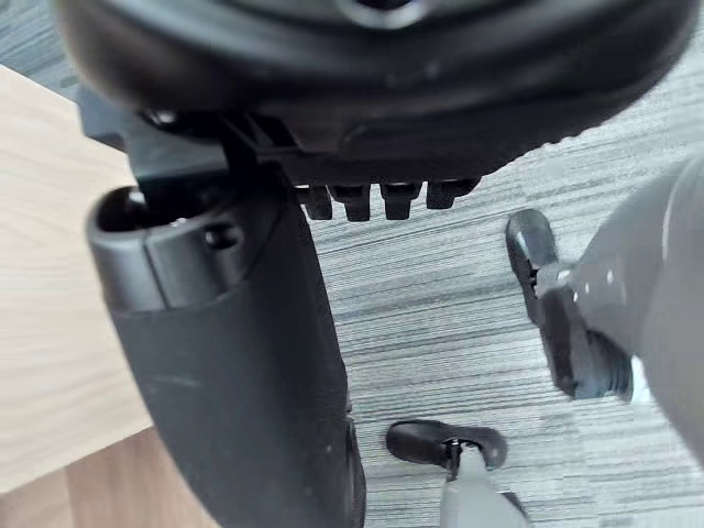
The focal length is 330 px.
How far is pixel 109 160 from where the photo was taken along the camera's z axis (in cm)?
49.2

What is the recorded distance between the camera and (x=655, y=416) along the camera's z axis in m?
0.509

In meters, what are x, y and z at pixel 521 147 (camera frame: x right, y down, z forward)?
(0.032, -0.024, 0.065)

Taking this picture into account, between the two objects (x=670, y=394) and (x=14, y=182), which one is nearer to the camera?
(x=670, y=394)

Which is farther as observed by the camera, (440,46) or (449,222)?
(449,222)

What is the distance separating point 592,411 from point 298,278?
644 millimetres

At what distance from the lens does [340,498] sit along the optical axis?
77 millimetres

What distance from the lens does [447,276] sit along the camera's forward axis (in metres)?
0.584

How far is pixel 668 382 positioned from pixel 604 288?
75mm

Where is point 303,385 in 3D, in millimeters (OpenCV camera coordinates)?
(-10, 21, 60)

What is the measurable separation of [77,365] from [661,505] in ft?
2.761

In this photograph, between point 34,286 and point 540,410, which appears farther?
point 540,410

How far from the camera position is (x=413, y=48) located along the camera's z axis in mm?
42

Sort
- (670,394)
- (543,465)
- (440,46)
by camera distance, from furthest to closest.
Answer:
(543,465), (670,394), (440,46)

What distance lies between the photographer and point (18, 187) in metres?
0.359

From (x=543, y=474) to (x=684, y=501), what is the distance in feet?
0.696

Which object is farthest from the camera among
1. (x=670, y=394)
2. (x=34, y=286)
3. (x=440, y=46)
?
(x=34, y=286)

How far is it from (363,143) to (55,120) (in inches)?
22.31

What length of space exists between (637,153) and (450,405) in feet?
1.684

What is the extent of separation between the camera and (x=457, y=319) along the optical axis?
0.577 m

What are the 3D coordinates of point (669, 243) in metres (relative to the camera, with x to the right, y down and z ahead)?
(0.160, -0.013, 0.170)

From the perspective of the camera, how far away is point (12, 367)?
1.024 ft

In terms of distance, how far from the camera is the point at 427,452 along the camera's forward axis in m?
0.534
